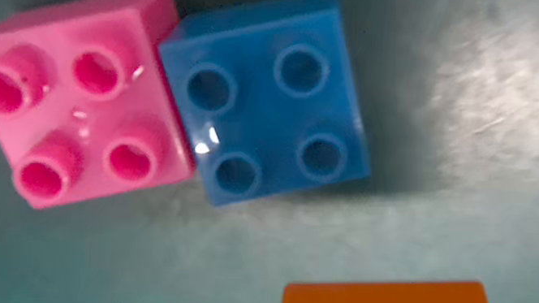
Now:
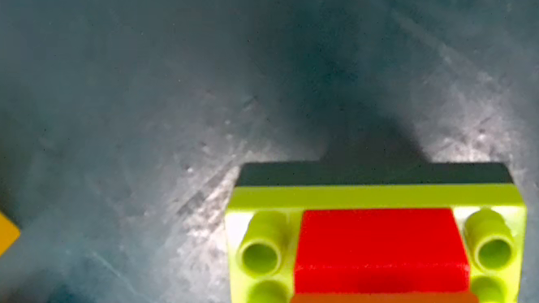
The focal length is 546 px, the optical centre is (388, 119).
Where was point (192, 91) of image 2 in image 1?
out of view
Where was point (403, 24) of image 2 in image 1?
out of view
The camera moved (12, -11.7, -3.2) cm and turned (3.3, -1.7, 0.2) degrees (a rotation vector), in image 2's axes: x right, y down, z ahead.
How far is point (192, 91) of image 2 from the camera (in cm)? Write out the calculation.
Match in image 1: out of view, so can't triangulate
Estimated depth ≈ 11.1 cm
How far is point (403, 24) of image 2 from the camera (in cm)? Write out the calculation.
Match in image 1: out of view, so can't triangulate
Estimated depth ≈ 10.9 cm
